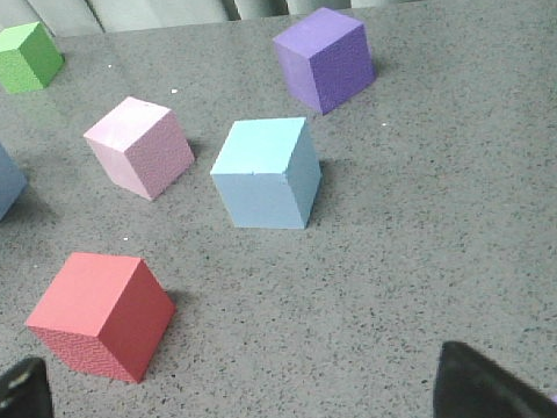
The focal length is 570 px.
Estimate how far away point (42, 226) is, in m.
0.541
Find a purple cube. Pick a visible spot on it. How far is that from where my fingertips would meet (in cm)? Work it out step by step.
Where the fingertips would meet: at (252, 393), depth ~ 11.7 cm
Purple cube: at (325, 58), depth ~ 48.6 cm
Ahead = object depth - fingertip depth = 48.6 - 11.7 = 36.9 cm
Right of the fingertips ~ 7.1 cm
Down from the fingertips ~ -18.2 cm
Distance = sqrt(ahead**2 + right**2 + down**2) = sqrt(36.9**2 + 7.1**2 + (-18.2)**2) = 41.8 cm
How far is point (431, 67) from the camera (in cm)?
51.8
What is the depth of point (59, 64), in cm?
76.5
